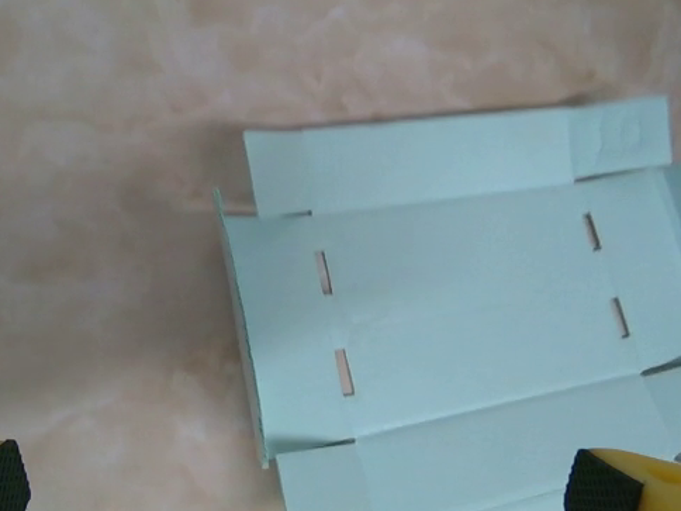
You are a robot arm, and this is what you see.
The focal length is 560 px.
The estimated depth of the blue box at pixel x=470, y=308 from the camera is twenty-six centimetres.
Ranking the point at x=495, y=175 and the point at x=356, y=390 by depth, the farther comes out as the point at x=495, y=175.
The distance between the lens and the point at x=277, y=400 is twenty-three centimetres.
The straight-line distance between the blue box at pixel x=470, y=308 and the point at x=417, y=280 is three centimetres.
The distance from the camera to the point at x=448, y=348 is twenty-six centimetres.
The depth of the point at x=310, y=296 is twenty-five centimetres.
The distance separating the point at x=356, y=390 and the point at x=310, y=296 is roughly five centimetres.
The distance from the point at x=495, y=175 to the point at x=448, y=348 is nine centimetres.
